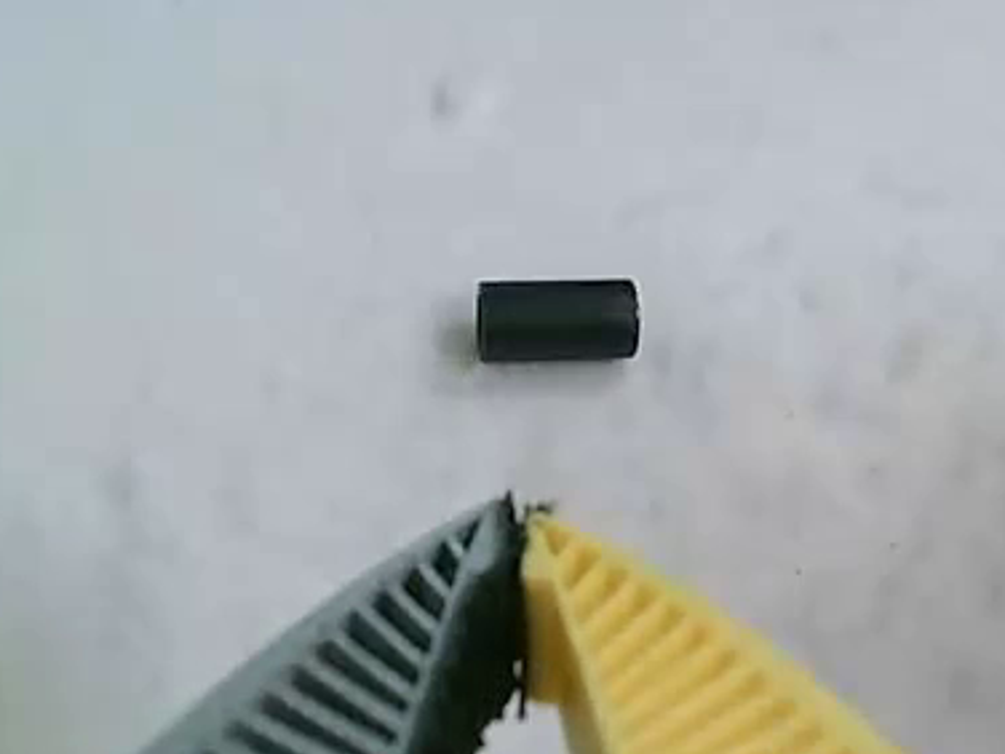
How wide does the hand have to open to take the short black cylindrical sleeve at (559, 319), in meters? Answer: My estimate is 0.018 meters.
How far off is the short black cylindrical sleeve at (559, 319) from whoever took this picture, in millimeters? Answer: 268 millimeters or so.
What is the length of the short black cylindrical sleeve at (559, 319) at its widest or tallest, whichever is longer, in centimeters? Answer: close to 3.6 centimeters
